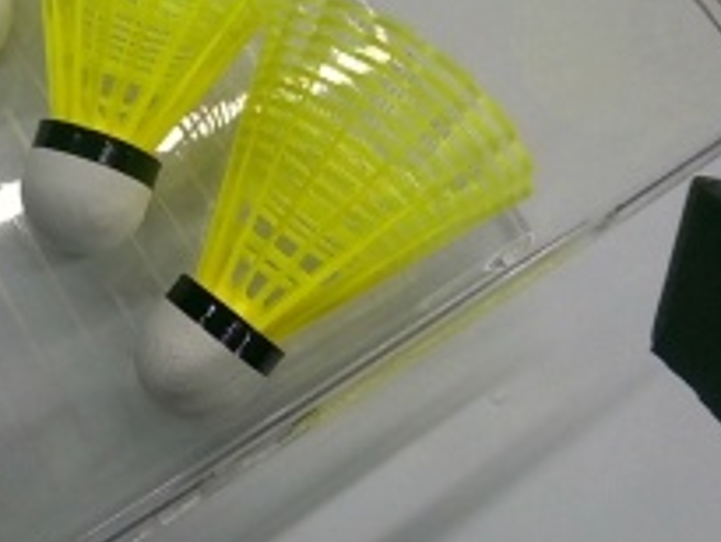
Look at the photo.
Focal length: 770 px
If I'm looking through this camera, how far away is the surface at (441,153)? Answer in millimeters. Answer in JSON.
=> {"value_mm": 143}
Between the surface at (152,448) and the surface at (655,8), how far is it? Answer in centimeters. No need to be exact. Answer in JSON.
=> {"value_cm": 20}
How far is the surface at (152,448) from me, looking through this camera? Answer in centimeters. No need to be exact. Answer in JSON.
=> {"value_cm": 16}
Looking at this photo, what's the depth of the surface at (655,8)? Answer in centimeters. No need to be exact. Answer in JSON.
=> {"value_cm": 25}
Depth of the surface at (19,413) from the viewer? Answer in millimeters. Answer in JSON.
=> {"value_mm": 153}
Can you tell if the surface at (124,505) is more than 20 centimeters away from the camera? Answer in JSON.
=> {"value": false}
